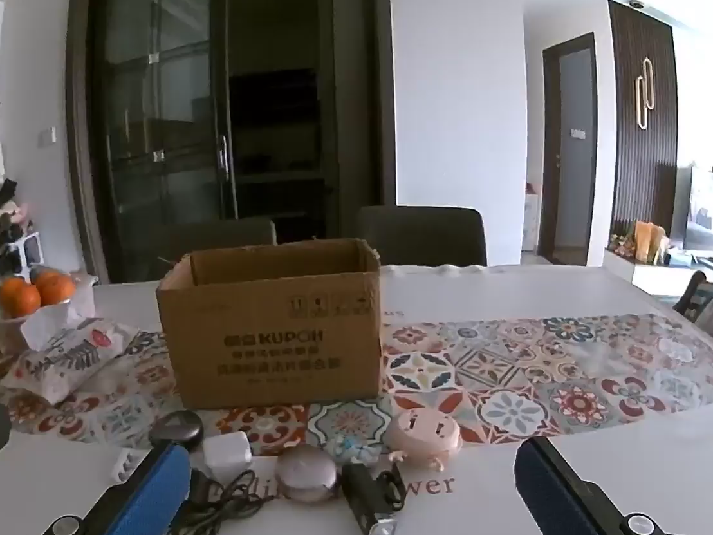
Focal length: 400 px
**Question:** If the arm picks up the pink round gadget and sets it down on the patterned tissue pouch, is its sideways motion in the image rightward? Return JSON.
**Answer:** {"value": "no"}

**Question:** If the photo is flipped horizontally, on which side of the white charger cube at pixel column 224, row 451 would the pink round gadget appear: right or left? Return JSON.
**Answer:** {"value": "left"}

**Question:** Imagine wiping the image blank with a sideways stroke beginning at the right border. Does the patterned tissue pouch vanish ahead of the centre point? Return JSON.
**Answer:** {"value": "no"}

